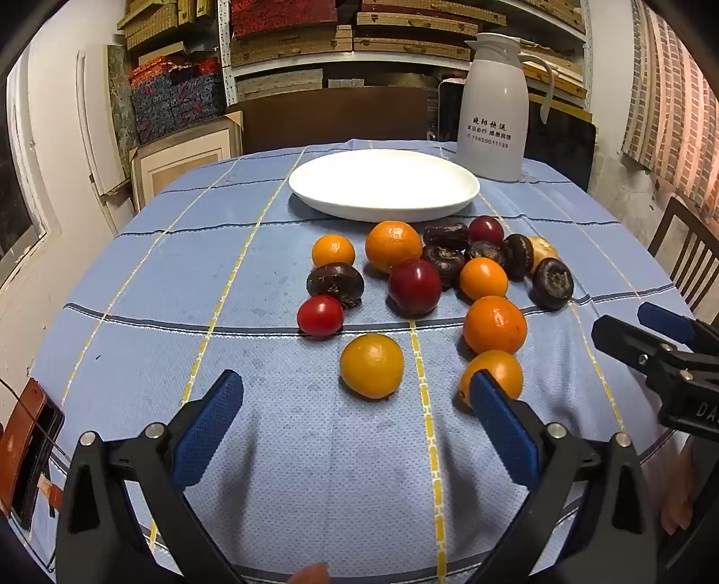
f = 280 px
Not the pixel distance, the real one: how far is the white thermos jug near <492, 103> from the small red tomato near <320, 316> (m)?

0.467 m

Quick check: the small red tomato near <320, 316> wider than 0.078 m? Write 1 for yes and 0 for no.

0

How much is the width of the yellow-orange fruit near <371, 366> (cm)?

3.6 cm

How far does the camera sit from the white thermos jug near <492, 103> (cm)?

35.0 cm

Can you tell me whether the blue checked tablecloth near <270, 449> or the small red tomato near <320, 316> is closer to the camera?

the blue checked tablecloth

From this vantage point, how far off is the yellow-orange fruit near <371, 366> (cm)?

14.1 cm

